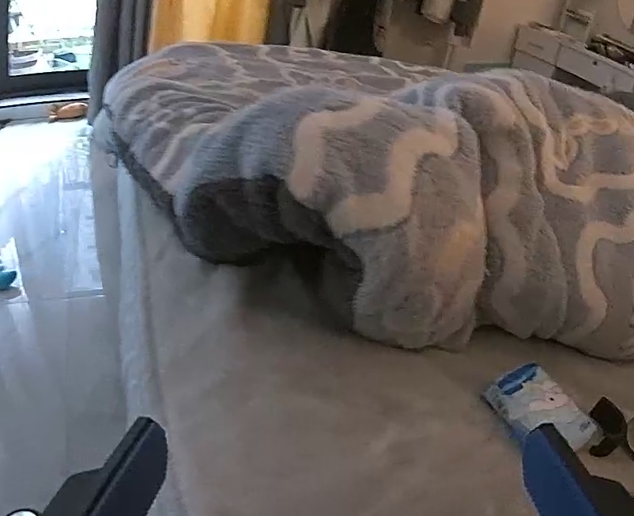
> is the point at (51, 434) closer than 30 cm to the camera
No
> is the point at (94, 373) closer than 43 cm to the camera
No
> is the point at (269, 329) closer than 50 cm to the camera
Yes
